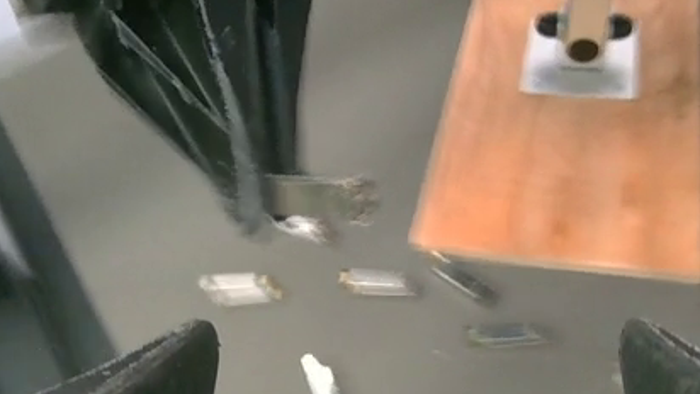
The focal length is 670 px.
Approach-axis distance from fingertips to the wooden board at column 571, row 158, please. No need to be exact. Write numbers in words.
thirty-three centimetres
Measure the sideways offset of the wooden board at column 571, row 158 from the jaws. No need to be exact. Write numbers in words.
right by twelve centimetres
